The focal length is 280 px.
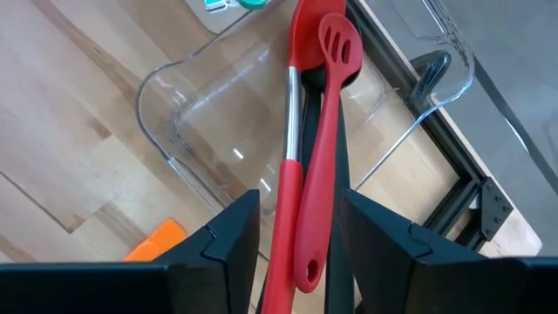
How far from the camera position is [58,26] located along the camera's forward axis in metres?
0.255

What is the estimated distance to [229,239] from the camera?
6.8 centimetres

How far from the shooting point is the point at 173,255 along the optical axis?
0.060 metres

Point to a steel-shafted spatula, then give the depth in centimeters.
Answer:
(292, 166), 20.4 centimeters

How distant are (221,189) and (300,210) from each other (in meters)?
0.127

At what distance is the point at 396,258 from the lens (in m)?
0.067

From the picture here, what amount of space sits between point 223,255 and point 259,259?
260mm

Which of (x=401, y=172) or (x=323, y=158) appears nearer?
(x=323, y=158)

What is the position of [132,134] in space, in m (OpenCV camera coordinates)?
(-0.139, -0.020, 0.271)

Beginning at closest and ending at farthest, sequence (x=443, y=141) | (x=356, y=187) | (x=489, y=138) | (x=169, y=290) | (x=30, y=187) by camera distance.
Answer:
(x=169, y=290) → (x=30, y=187) → (x=356, y=187) → (x=443, y=141) → (x=489, y=138)

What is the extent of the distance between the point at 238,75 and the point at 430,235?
0.266 metres

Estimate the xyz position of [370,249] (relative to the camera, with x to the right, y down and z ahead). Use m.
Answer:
(0.027, 0.027, 0.081)

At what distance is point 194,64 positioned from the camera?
288 millimetres

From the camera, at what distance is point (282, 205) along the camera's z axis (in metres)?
0.190

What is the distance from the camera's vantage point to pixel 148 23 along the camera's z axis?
0.908 ft

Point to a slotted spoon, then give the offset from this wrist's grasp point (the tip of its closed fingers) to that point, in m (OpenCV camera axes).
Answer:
[327, 157], offset (0.027, -0.017, 0.107)

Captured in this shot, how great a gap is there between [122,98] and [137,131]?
0.033 meters

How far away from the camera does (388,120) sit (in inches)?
13.82

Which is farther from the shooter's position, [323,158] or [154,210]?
[154,210]

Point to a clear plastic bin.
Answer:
(187, 114)
